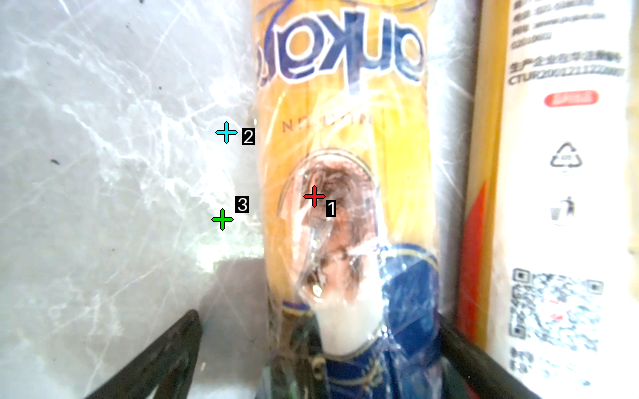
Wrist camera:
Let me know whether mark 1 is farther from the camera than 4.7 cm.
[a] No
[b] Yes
[b]
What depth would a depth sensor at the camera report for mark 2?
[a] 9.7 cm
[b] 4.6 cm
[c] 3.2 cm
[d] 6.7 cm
[a]
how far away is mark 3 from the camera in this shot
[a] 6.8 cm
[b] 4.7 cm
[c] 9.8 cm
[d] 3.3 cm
[c]
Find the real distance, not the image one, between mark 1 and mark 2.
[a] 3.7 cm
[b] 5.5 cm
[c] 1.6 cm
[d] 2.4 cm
[b]
